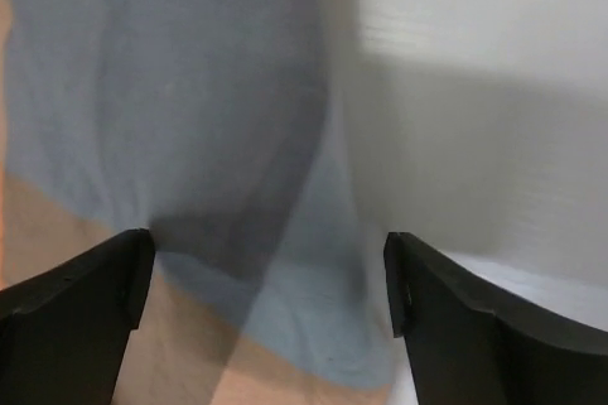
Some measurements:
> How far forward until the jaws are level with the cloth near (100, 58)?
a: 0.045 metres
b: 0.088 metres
a
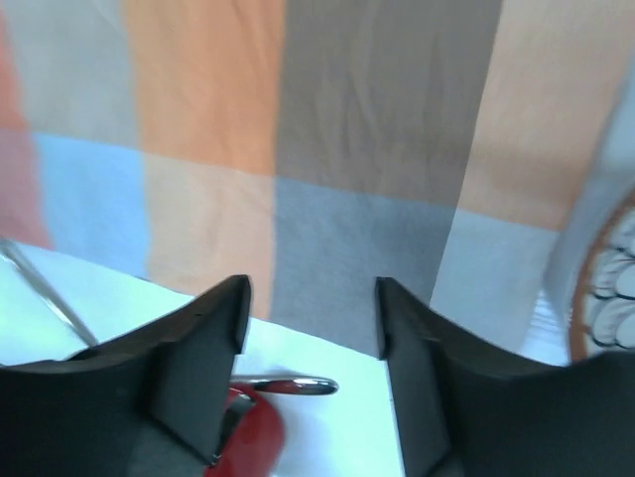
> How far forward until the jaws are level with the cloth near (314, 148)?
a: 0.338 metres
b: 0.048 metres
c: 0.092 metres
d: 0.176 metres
c
